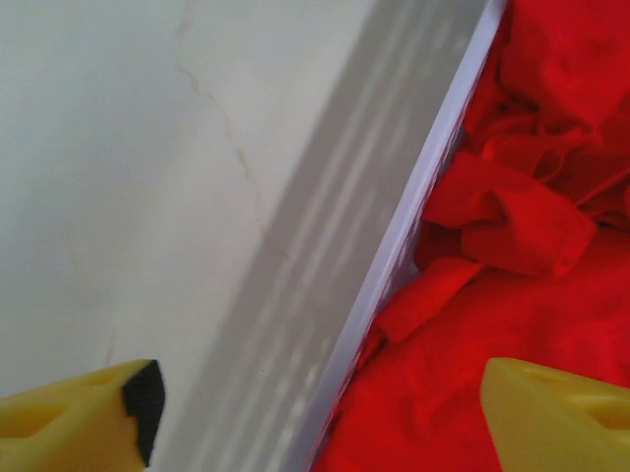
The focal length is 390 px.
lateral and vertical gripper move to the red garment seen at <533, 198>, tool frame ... 7.0 centimeters right, then 2.8 centimeters up
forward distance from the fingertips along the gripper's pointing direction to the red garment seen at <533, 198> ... 5.2 centimeters
